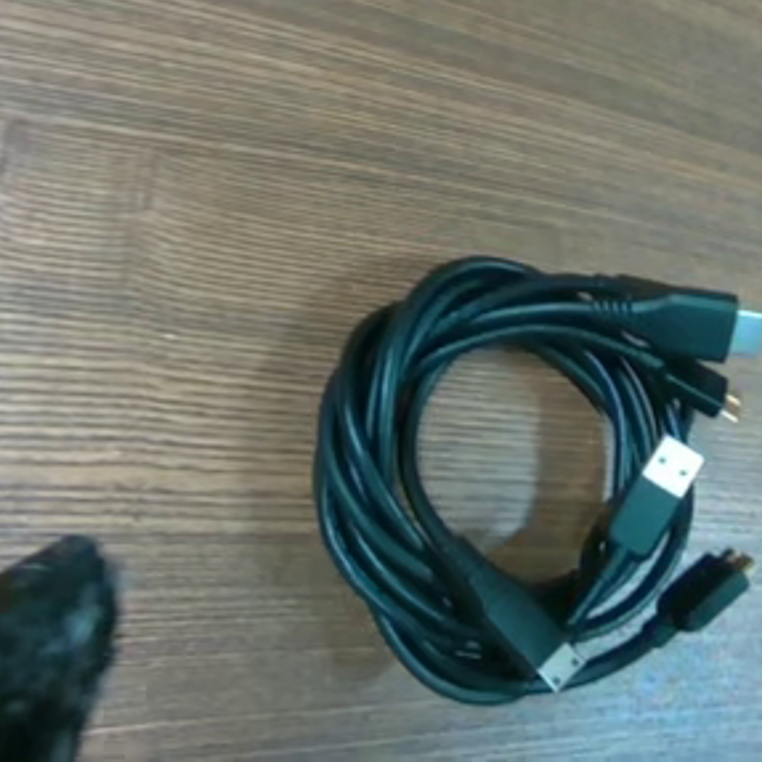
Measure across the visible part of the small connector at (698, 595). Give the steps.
Physical size ≈ 2.6 cm
Edge pixels: (670, 624), (740, 555)
Size in pixels = √((740 − 670)² + (624 − 555)²) = 98 px
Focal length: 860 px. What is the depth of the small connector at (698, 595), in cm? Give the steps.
Distance = focal length × physical size ÷ size in pixels = 860 × 2.6 ÷ 98 = 22.8 cm
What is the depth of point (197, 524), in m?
0.22
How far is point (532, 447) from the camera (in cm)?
27.5
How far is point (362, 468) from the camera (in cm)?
22.3
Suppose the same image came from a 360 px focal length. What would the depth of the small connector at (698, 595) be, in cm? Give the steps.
Distance = focal length × physical size ÷ size in pixels = 360 × 2.6 ÷ 98 = 9.6 cm
